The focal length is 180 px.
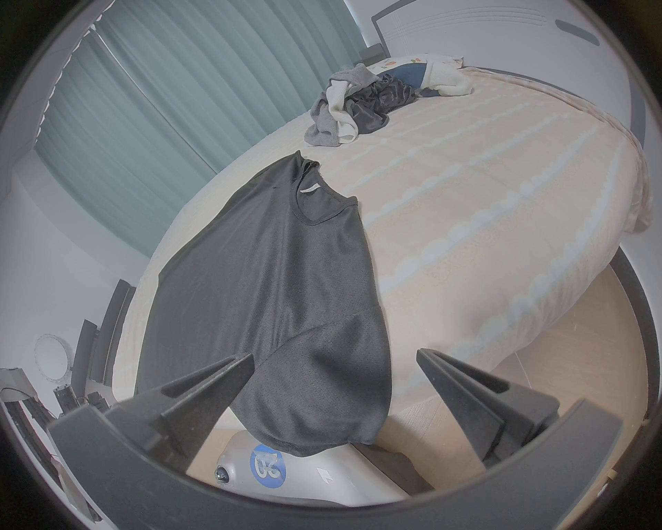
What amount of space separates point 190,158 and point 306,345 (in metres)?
1.904

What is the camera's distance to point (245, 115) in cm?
109.2

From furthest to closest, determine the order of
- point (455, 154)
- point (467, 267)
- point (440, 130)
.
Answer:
point (440, 130) → point (455, 154) → point (467, 267)

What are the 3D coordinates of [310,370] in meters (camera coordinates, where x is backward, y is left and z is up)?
(-0.124, 0.015, -0.080)

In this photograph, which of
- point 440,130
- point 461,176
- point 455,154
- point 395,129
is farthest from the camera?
point 395,129

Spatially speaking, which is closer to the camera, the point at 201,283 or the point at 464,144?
the point at 464,144

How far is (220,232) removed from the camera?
36.8 cm

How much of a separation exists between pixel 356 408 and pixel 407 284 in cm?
9.9

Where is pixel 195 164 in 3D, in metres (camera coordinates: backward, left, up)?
(-1.240, 1.219, 0.904)

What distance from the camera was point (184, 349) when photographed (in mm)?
224

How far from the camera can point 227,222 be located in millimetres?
377

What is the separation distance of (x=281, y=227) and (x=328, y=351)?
18.6cm

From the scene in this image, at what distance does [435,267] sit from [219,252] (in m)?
0.353

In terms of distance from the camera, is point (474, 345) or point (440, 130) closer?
point (474, 345)

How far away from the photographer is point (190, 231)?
583mm

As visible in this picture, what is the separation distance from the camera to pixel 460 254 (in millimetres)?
124

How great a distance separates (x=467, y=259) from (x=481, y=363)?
0.077 m

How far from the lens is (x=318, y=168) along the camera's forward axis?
1.034ft

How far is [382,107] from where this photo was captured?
339mm

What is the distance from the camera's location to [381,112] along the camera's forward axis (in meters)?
0.345

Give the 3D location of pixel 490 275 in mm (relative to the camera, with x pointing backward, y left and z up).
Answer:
(-105, -118, -8)

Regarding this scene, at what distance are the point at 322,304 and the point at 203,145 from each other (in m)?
1.820

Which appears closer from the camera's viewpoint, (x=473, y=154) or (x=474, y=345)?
(x=474, y=345)
